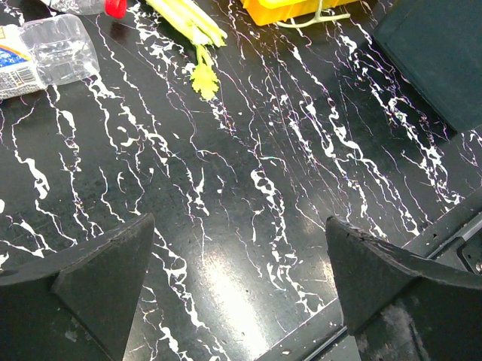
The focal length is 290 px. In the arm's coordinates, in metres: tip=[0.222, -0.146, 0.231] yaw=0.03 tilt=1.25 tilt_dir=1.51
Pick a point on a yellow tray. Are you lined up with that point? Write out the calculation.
Yellow tray: at (265, 11)
Where the gripper would land if it went straight down: (190, 264)
Offset right in the picture ≈ 0.086 m
Offset up in the picture ≈ 0.391 m
Picture right, in the arm's axes = (cos(yaw), sin(yaw)) = (cos(0.03), sin(0.03)) = (1.000, 0.030)
Picture up, in the arm's axes = (-sin(yaw), cos(yaw)) = (-0.030, 1.000)
Move = offset right × picture right + offset up × picture up = 0.086 × (1.000, 0.030) + 0.391 × (-0.030, 1.000) = (0.074, 0.394) m
New position = tip + move = (0.222, -0.146) + (0.074, 0.394) = (0.296, 0.248) m
Length of the move = √(0.074² + 0.394²) = 0.401 m
Lined up (within 0.02 m)? 0.401 ≥ 0.02, so no
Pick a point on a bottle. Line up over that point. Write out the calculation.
Bottle: at (46, 52)
Where the gripper would land if it went straight down: (190, 264)
Offset right in the picture ≈ -0.183 m
Offset up in the picture ≈ 0.215 m
Picture right, in the arm's axes = (cos(yaw), sin(yaw)) = (cos(0.03), sin(0.03)) = (1.000, 0.030)
Picture up, in the arm's axes = (-sin(yaw), cos(yaw)) = (-0.030, 1.000)
Move = offset right × picture right + offset up × picture up = -0.183 × (1.000, 0.030) + 0.215 × (-0.030, 1.000) = (-0.189, 0.210) m
New position = tip + move = (0.222, -0.146) + (-0.189, 0.210) = (0.033, 0.064) m
Length of the move = √((-0.189)² + 0.210²) = 0.283 m
Lined up before the move (within 0.02 m)? 0.283 ≥ 0.02, so no
